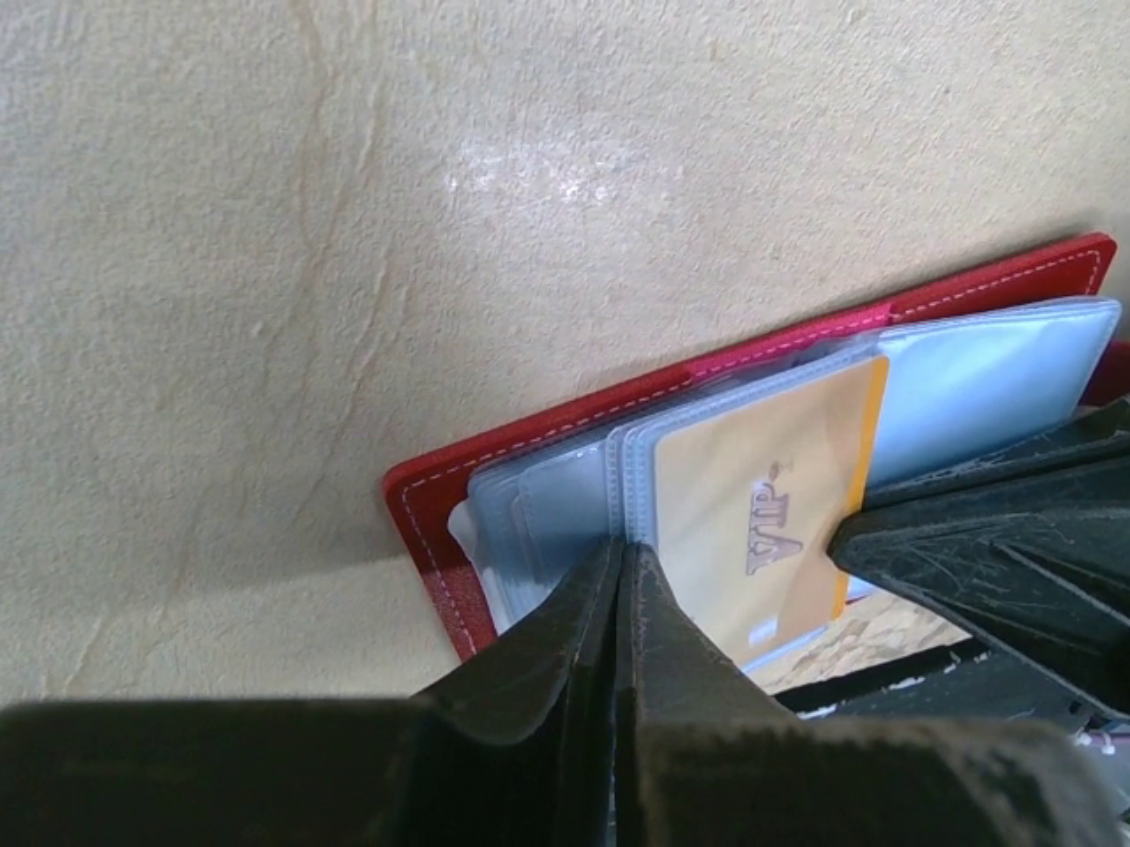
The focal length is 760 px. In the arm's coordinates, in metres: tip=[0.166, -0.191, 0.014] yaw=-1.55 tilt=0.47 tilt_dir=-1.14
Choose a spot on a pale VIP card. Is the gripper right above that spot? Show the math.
Pale VIP card: at (761, 468)
Spot straight below the gripper: (598, 515)
Offset right in the image ≈ 0.032 m
Offset up in the image ≈ 0.008 m
Image right, in the arm's axes = (cos(yaw), sin(yaw)) = (cos(-1.55), sin(-1.55)) = (0.021, -1.000)
Image up, in the arm's axes = (-sin(yaw), cos(yaw)) = (1.000, 0.021)
Move = offset right · image right + offset up · image up = 0.032 · (0.021, -1.000) + 0.008 · (1.000, 0.021) = (0.009, -0.032) m
New position = tip + move = (0.166, -0.191) + (0.009, -0.032) = (0.175, -0.223) m
Length of the move = √(0.009² + (-0.032)²) = 0.033 m
Lined up (within 0.02 m)? 0.033 ≥ 0.02, so no
